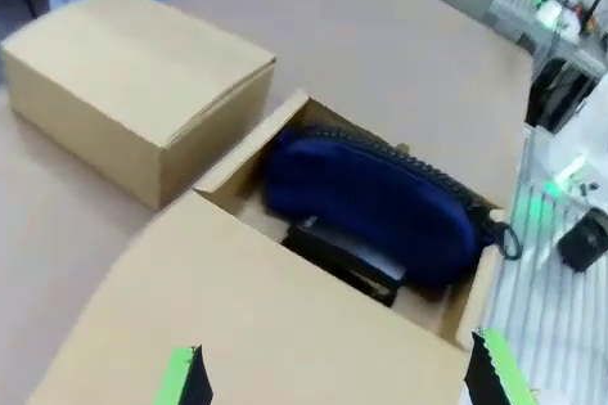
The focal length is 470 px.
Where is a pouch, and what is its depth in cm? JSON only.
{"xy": [373, 203], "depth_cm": 40.5}
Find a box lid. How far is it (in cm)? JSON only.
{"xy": [278, 367], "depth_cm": 28.3}
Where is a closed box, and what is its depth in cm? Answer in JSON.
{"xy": [136, 82], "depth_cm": 38.8}
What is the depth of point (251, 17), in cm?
68.1
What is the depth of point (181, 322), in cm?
28.4
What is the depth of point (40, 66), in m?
0.368
